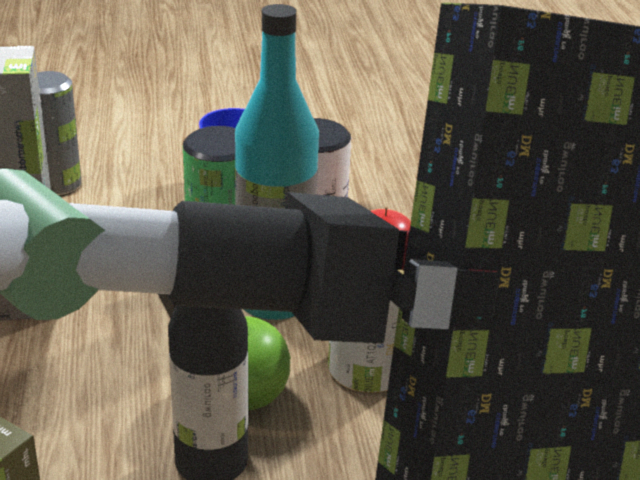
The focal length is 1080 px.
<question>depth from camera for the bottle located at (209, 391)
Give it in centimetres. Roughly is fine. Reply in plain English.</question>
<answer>The distance from the camera to the bottle located at (209, 391) comes out to 81 centimetres.</answer>
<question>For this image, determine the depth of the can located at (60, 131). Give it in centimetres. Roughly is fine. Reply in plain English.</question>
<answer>The distance from the camera to the can located at (60, 131) is 118 centimetres.</answer>
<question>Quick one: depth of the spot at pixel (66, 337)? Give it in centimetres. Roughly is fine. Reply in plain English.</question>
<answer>In camera coordinates, the spot at pixel (66, 337) has a depth of 101 centimetres.</answer>
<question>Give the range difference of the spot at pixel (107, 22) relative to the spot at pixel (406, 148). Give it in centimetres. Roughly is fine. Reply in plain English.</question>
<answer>The front-to-back separation from the spot at pixel (406, 148) back to the spot at pixel (107, 22) is 31 centimetres.</answer>
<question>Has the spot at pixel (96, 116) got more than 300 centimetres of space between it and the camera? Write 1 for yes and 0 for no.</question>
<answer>0</answer>
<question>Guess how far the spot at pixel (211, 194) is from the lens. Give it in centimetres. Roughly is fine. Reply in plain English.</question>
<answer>The camera sees the spot at pixel (211, 194) at a depth of 111 centimetres.</answer>
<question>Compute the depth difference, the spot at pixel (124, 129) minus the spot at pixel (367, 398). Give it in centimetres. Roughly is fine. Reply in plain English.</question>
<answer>Along the optical axis, the spot at pixel (124, 129) is offset behind the spot at pixel (367, 398) by 41 centimetres.</answer>
